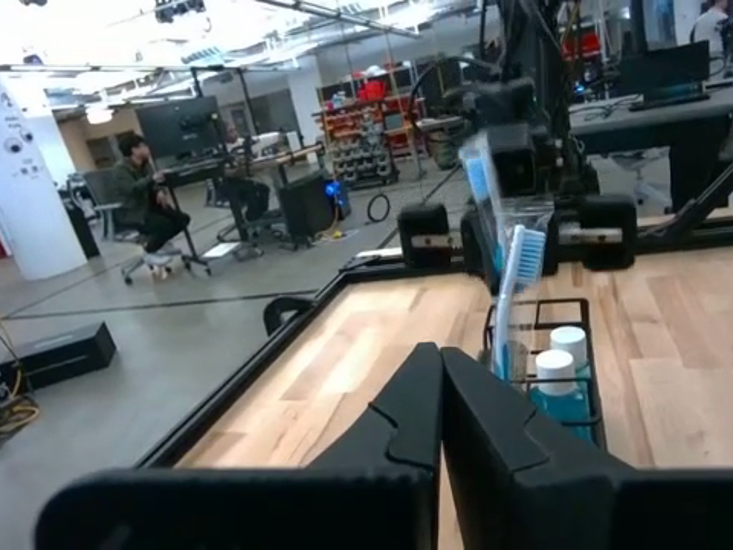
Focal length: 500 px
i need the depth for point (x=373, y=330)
Around 2.2 feet.

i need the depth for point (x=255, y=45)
Around 15.0 feet.

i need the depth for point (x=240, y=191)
Around 13.3 feet.

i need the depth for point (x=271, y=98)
Around 15.5 feet.

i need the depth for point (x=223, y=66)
Around 15.1 feet.

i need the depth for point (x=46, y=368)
Around 9.4 feet.

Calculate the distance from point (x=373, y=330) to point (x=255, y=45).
It comes to 15.0 feet.

